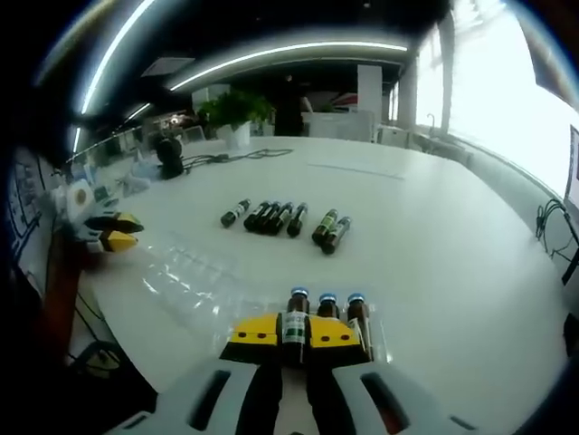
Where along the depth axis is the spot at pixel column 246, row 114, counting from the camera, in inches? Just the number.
31.0
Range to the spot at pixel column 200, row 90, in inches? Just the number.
160.5
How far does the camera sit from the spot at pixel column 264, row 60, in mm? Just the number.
3458
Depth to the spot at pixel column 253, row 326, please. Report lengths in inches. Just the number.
3.4
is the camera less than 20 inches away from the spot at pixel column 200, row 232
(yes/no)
yes
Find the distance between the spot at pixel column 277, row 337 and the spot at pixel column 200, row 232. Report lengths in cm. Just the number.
24.4
